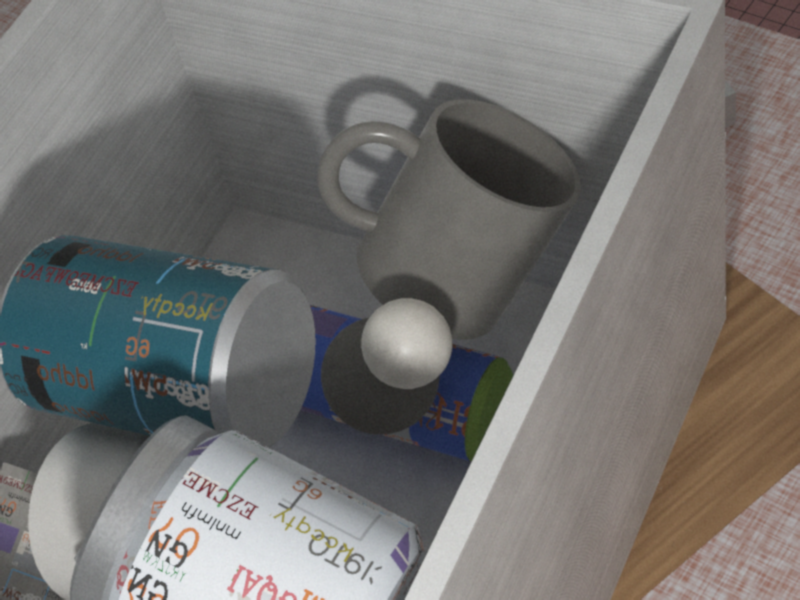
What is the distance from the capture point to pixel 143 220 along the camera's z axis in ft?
2.815

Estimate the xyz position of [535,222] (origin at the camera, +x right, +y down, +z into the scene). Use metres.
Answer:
(0.060, -0.034, 0.722)

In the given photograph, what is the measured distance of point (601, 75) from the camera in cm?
72.7

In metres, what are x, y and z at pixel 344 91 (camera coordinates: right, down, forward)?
(-0.028, -0.104, 0.816)

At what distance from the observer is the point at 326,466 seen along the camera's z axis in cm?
82.3

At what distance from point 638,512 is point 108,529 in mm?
311

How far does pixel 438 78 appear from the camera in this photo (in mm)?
777

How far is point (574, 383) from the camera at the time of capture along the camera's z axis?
60.8cm

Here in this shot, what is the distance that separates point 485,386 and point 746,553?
0.144m

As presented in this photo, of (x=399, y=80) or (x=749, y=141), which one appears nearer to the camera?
(x=399, y=80)

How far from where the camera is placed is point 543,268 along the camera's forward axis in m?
0.861

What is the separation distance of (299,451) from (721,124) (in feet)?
0.886

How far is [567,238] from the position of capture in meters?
0.831

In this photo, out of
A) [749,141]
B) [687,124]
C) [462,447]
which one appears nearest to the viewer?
[687,124]

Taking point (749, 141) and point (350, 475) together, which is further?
point (749, 141)

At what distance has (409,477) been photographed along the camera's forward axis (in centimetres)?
81.1

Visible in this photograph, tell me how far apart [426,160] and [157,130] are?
0.187 m
